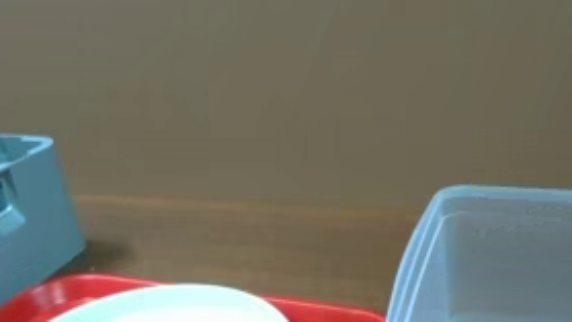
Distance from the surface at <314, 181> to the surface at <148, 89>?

About 18.8 cm

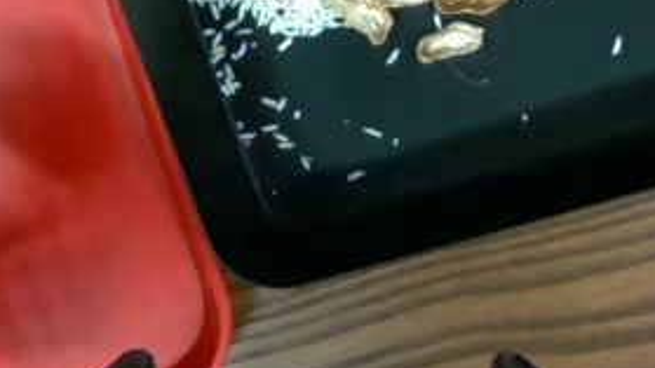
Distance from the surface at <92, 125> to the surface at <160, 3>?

About 6.2 cm

